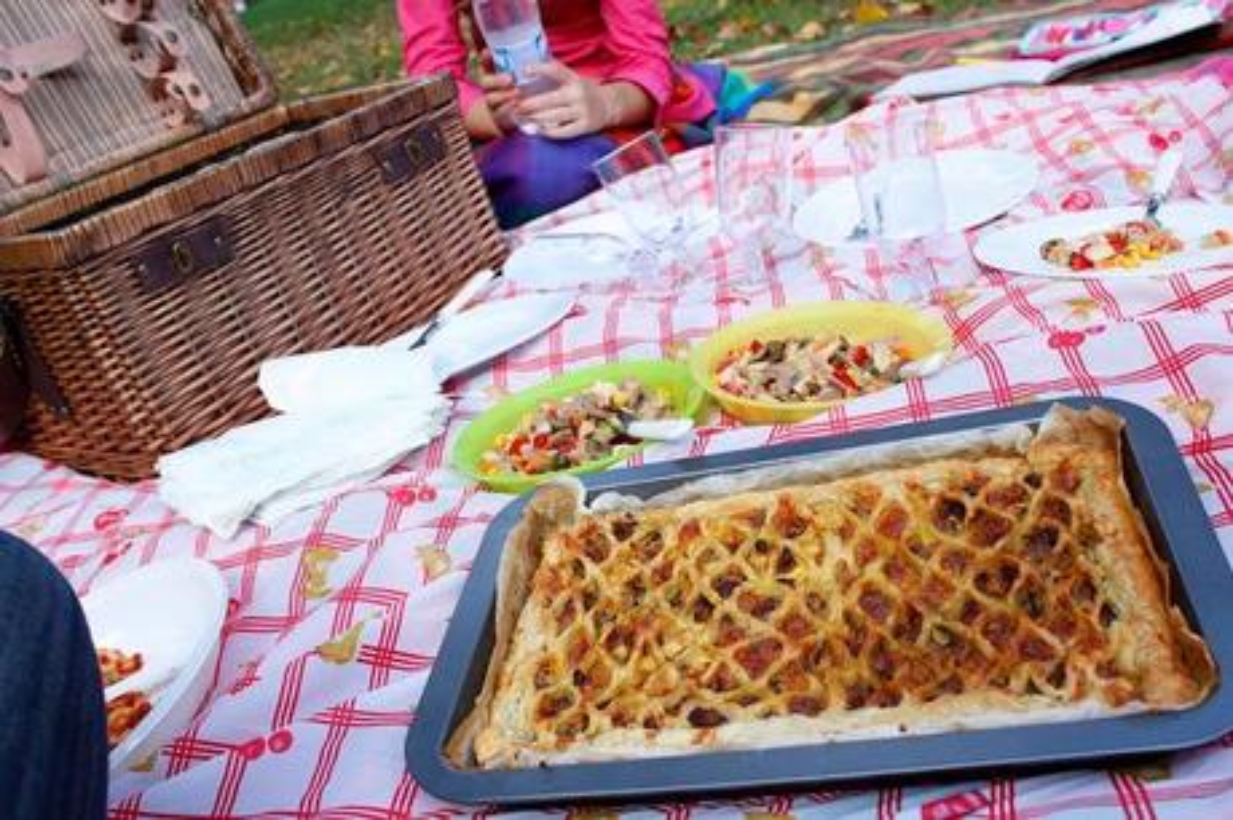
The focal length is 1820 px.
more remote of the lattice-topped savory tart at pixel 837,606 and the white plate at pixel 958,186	white plate
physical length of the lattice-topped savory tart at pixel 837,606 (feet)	1
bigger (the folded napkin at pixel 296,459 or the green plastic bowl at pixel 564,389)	folded napkin
